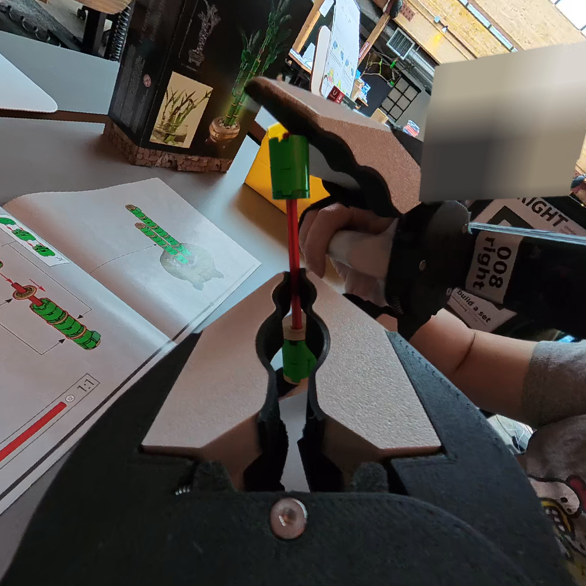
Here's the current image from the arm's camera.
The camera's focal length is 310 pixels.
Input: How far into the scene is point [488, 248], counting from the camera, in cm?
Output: 18.6 centimeters
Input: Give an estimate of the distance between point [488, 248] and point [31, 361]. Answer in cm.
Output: 28.5 centimeters
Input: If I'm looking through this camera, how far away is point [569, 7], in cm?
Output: 500.2 centimeters
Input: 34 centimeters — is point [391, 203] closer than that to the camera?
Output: yep
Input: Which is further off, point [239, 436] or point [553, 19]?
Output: point [553, 19]
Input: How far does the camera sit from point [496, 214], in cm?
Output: 62.2 centimeters
